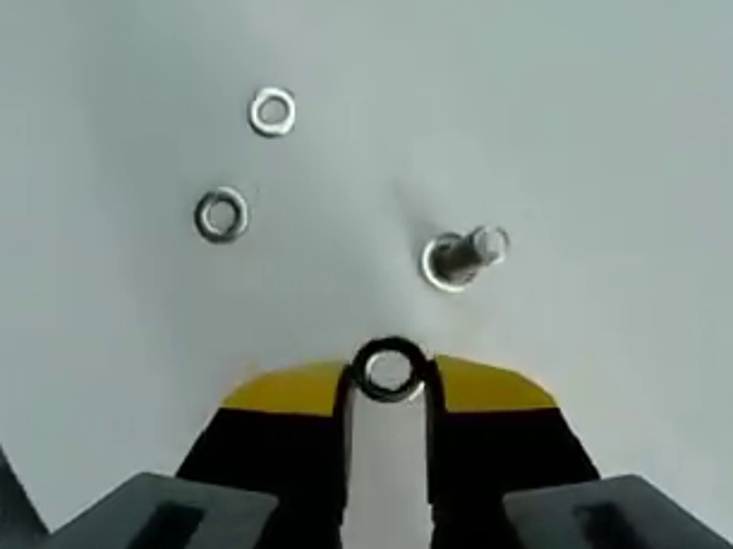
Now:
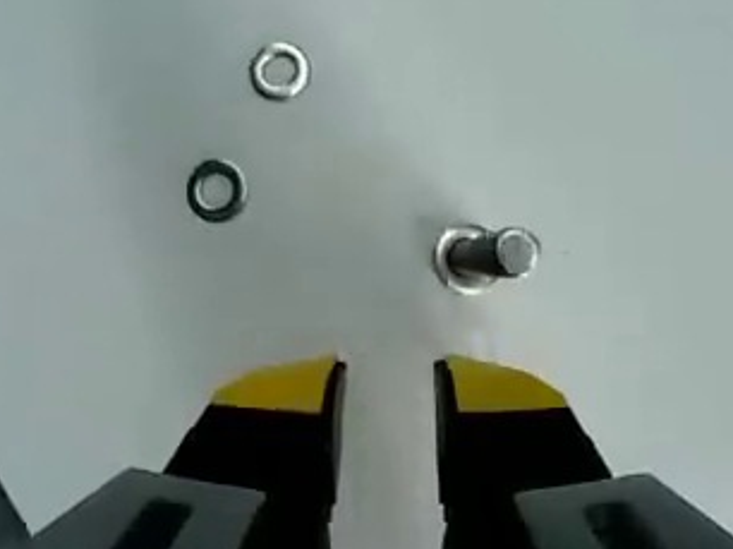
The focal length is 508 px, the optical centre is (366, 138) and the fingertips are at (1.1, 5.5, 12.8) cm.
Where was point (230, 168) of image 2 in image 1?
[232, 196]
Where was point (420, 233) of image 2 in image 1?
[408, 244]
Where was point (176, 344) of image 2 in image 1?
[181, 357]
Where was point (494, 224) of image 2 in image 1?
[469, 227]
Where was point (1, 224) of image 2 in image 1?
[19, 250]
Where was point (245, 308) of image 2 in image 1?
[248, 317]
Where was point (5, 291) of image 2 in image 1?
[25, 311]
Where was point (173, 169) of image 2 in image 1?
[179, 199]
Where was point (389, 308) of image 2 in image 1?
[382, 312]
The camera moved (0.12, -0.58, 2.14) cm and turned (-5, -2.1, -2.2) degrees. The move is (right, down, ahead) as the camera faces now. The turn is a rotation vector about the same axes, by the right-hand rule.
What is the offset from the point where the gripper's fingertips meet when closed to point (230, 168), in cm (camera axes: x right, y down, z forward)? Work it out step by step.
Same point in image 1: (232, 196)
Lens distortion: small
Without the rotation = (232, 196) rotated by (5, 2.1, 2.2) degrees = (251, 146)
Disparity in y = 146 - 168 = -22 px
Pixels from centre = 146 - 138 = 8 px
Depth = (focal length * move down - pixels from centre * move ahead) / disparity = (508 * (-0.58) - 8 * 2.14) / (-22) = (-294.64 - 17.12) / (-22) = -311.76 / (-22) = 14.2 cm
Right of the camera = (x - centre x) * depth / focal length = (230 - 366) * 14.2 / 508 = -3.8 cm
Down from the camera = (y - centre y) * depth / focal length = (168 - 138) * 14.2 / 508 = 0.8 cm
Offset = (right, down, depth) - fingertips = (-3.8, 0.8, 14.2) - (1.1, 5.5, 12.8) = (-4.9, -4.7, 1.4) cm
Would closing now pinch that exact spot? no
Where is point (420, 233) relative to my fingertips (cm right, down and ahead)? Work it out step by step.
Same point in image 1: (408, 244)
Lens distortion: small
Without the rotation = (408, 244) rotated by (5, 2.1, 2.2) degrees = (423, 201)
Disparity in y = 201 - 233 = -32 px
Pixels from centre = 201 - 138 = 63 px
Depth = (focal length * move down - pixels from centre * move ahead) / disparity = (508 * (-0.58) - 63 * 2.14) / (-32) = (-294.64 - 134.82) / (-32) = -429.46 / (-32) = 13.4 cm
Right of the camera = (x - centre x) * depth / focal length = (420 - 366) * 13.4 / 508 = 1.4 cm
Down from the camera = (y - centre y) * depth / focal length = (233 - 138) * 13.4 / 508 = 2.5 cm
Offset = (right, down, depth) - fingertips = (1.4, 2.5, 13.4) - (1.1, 5.5, 12.8) = (0.3, -3.0, 0.6) cm
Would closing now pinch that exact spot? no
